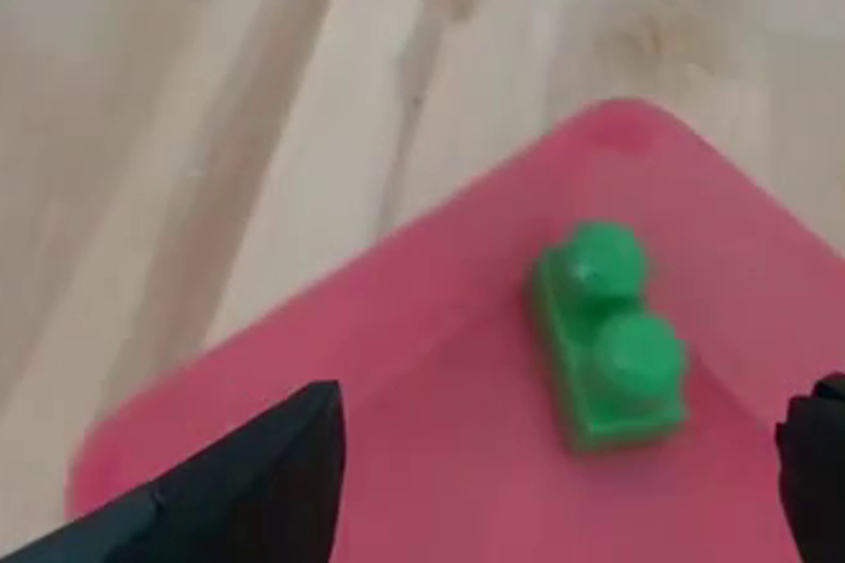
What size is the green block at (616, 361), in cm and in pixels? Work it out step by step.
Physical size ≈ 6.6 cm
Edge pixels: (578, 224), (639, 442)
Size in the image = sqrt((639 - 578)^2 + (442 - 224)^2) = 226 px
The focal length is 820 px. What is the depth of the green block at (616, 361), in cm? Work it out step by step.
Distance = focal length * physical size / size in the image = 820 * 6.6 / 226 = 23.9 cm
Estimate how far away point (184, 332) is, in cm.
25.3
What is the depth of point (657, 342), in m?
0.228
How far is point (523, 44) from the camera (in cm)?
34.0
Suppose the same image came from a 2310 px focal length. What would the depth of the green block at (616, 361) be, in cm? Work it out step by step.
Distance = focal length * physical size / size in the image = 2310 * 6.6 / 226 = 67.5 cm
